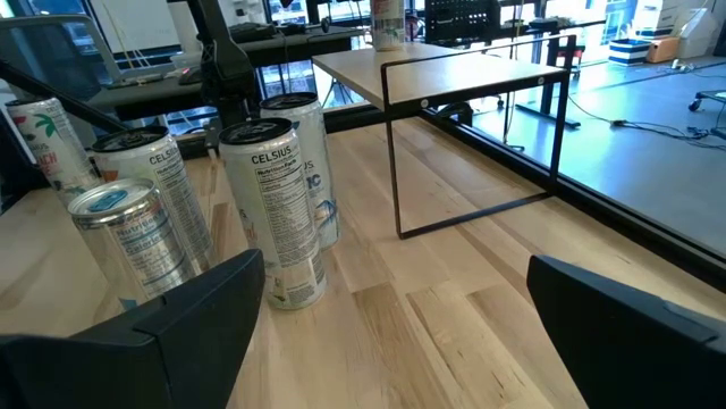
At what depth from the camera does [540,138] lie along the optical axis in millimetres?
2870

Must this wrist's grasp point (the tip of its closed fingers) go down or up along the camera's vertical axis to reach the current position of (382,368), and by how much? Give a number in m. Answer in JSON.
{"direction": "down", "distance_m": 0.099}

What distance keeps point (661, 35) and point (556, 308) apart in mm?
5876

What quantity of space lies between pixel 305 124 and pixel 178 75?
105.5cm

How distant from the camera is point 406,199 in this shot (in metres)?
0.475

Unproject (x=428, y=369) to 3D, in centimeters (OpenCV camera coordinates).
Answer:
(4.1, 11.7, 25.9)

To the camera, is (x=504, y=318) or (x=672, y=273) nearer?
(x=504, y=318)

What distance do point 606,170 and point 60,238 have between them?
8.673 feet

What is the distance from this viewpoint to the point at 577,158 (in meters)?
2.500

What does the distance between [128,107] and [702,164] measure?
299.9cm

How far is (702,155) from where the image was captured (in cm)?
235.8

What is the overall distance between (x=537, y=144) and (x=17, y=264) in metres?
2.895

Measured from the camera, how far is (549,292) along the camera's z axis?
0.099 m

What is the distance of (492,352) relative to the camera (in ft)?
0.871

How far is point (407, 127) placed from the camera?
0.721 metres

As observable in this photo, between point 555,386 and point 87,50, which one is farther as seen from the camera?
point 87,50

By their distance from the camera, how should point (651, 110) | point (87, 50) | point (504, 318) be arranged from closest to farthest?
point (504, 318), point (87, 50), point (651, 110)

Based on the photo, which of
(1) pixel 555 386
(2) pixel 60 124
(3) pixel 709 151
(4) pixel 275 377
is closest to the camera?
(1) pixel 555 386

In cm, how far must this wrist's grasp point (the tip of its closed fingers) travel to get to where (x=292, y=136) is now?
17.9

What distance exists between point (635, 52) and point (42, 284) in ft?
18.344

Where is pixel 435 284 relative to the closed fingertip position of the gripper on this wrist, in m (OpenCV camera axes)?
(0.048, 0.054, 0.225)

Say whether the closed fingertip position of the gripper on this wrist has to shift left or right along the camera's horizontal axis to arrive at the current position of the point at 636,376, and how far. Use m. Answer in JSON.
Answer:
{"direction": "right", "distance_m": 0.043}

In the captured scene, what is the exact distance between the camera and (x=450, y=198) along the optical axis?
1.523 feet

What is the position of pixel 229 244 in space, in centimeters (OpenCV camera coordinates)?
(-16.3, 4.7, 42.7)

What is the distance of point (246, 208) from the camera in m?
0.270

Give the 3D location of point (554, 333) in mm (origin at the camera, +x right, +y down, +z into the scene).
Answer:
(49, 34, 97)

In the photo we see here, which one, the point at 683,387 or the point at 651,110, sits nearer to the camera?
the point at 683,387
